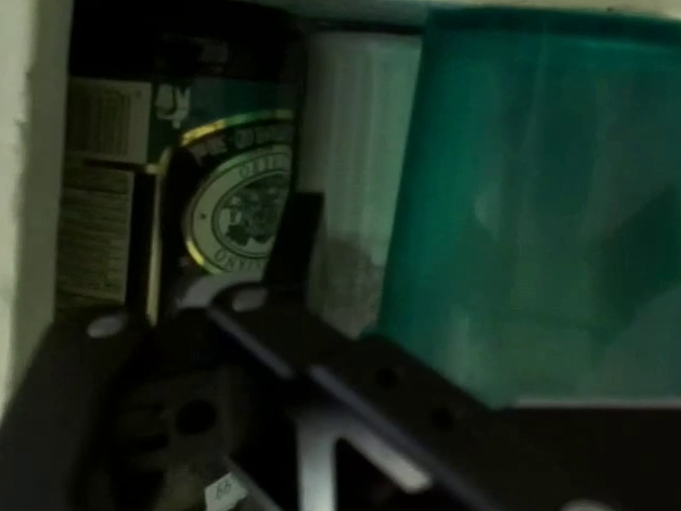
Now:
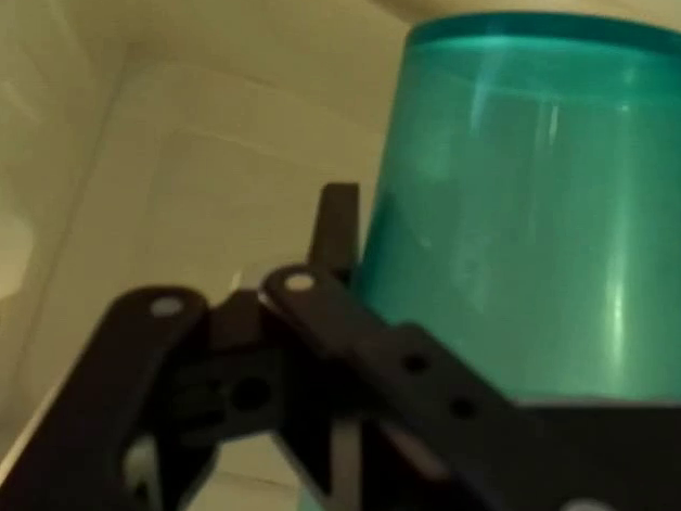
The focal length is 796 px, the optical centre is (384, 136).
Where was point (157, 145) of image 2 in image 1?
out of view
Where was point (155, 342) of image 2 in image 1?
on the gripper
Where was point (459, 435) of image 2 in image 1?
on the gripper
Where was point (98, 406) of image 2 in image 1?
on the gripper
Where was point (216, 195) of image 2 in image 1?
out of view
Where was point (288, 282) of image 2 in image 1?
on the gripper
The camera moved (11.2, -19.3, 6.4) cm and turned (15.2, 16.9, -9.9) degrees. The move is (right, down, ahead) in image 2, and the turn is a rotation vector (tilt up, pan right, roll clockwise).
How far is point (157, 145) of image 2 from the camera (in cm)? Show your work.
Match in image 1: out of view, so can't triangulate
Depth by eye ≈ 37.6 cm
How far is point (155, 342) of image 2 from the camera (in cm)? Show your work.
Match in image 1: it moves with the camera, so can't triangulate
Depth by eye ≈ 10.3 cm
